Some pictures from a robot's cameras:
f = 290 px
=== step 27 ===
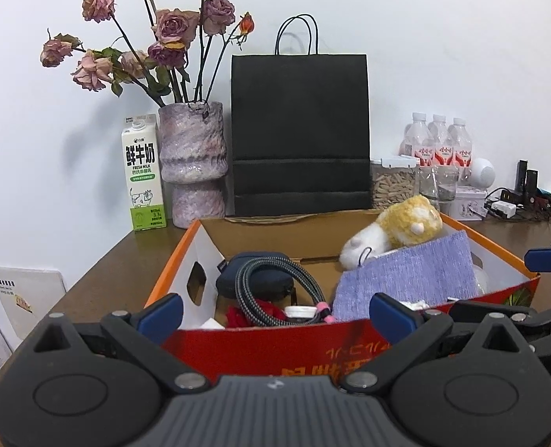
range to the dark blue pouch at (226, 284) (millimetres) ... 255
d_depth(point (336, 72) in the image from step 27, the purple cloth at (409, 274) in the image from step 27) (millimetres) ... 214
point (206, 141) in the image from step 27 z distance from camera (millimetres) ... 509
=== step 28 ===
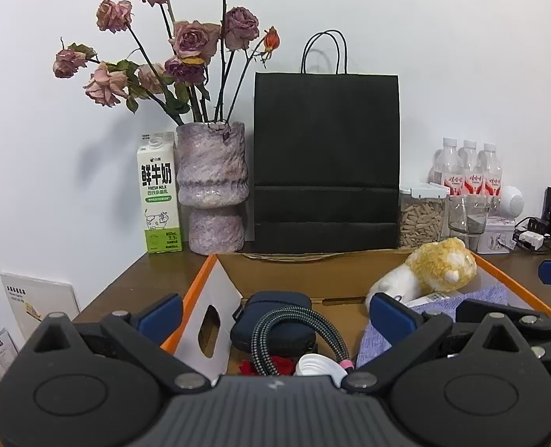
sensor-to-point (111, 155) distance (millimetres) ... 611
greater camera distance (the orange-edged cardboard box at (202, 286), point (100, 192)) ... point (100, 192)
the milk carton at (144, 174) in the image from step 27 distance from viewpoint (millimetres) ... 538
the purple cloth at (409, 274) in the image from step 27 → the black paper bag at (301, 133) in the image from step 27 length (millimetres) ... 339
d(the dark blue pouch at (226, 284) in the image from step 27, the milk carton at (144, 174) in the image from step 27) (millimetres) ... 388
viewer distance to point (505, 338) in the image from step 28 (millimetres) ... 68
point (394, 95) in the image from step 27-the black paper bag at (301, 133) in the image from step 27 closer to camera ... black paper bag at (301, 133) in the image from step 27
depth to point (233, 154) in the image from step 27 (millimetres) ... 520
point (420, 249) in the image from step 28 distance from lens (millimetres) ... 316
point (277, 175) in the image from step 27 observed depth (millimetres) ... 534
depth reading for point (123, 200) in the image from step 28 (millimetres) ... 637
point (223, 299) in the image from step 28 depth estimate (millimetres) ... 315
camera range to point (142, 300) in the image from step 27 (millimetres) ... 319
